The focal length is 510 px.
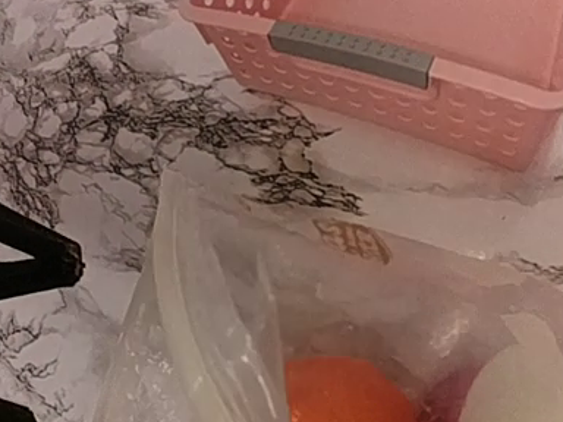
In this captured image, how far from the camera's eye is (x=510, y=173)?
26.7 centimetres

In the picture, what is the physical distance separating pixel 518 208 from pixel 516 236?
0.65 inches

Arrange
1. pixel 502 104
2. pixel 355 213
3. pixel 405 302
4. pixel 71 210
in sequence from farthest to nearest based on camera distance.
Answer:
pixel 71 210 → pixel 355 213 → pixel 405 302 → pixel 502 104

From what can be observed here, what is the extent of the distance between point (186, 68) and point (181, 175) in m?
0.090

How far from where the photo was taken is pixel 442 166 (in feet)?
0.915

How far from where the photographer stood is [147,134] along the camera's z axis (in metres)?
0.340

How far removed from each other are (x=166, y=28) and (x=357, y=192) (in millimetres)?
215

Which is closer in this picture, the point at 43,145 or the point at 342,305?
the point at 342,305

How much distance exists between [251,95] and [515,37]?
0.597ft

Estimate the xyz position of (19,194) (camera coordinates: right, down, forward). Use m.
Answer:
(-0.198, -0.016, 0.350)

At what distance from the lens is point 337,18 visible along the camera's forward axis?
0.339m

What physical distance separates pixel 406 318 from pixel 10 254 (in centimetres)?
27.3

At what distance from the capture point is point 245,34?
0.248 metres

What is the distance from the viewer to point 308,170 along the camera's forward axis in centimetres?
29.8

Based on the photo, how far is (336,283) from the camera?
0.860 feet

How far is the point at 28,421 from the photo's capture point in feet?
0.347

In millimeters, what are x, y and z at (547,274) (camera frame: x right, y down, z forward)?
(140, 31, 240)

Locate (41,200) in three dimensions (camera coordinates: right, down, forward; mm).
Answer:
(-174, -11, 342)

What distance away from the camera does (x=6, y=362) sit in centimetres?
29.4

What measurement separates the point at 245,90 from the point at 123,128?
9.2cm

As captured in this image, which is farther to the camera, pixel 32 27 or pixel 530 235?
pixel 32 27

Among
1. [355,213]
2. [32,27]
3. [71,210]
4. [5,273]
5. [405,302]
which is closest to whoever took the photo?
[5,273]

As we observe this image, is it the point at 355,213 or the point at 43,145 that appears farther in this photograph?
the point at 43,145
